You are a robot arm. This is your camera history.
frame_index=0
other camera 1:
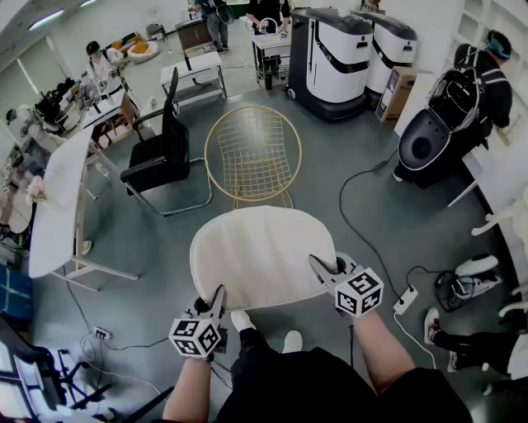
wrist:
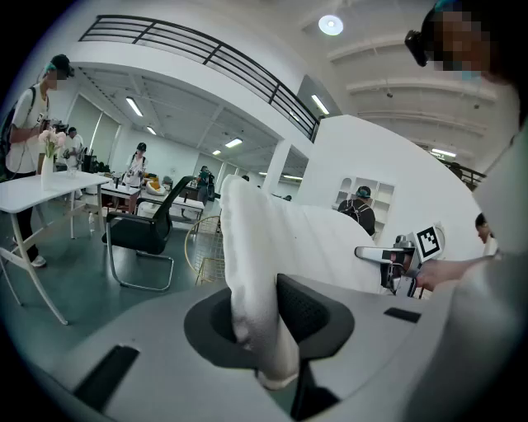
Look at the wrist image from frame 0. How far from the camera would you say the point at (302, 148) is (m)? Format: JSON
{"result_m": 2.83}
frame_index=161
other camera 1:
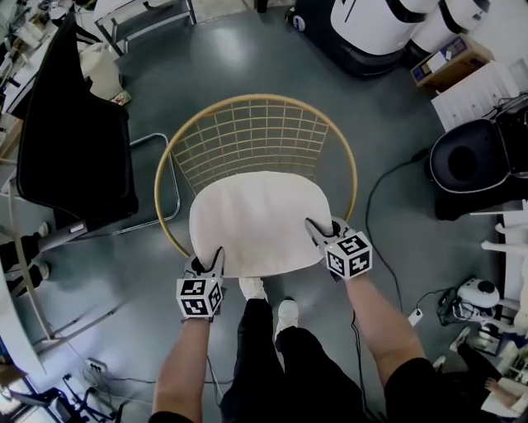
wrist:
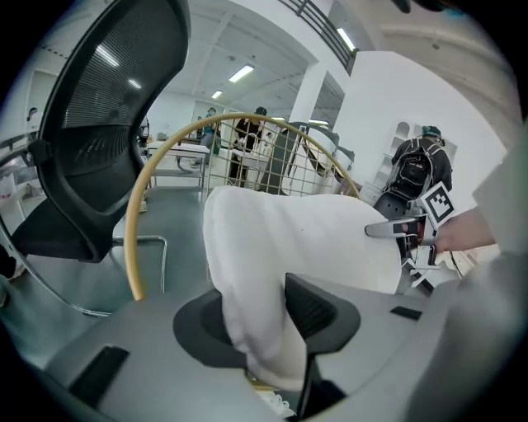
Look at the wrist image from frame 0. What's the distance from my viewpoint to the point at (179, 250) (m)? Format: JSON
{"result_m": 1.42}
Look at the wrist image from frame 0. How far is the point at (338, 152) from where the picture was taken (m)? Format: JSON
{"result_m": 2.39}
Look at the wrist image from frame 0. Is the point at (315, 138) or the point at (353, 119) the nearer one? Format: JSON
{"result": "point at (353, 119)"}
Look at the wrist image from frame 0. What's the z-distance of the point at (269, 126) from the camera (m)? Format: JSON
{"result_m": 2.19}
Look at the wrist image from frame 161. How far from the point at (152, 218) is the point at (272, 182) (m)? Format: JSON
{"result_m": 1.28}
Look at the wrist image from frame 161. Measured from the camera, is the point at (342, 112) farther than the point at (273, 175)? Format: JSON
{"result": true}
